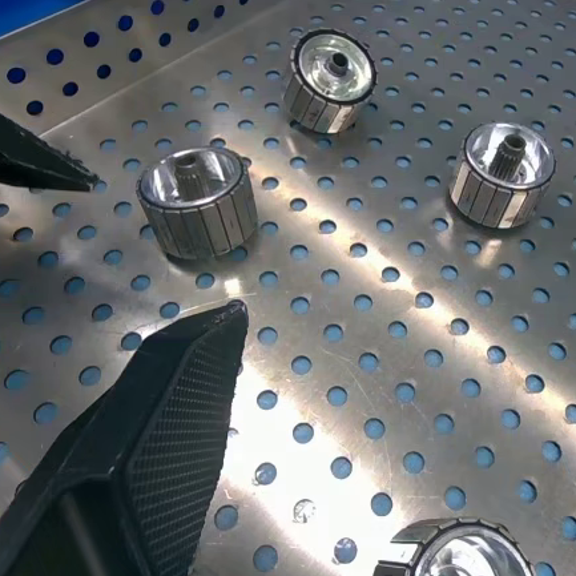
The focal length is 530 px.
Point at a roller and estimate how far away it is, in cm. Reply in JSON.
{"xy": [463, 560], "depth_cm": 13.8}
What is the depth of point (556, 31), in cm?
29.6
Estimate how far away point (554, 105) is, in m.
0.262
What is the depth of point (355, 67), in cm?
22.4
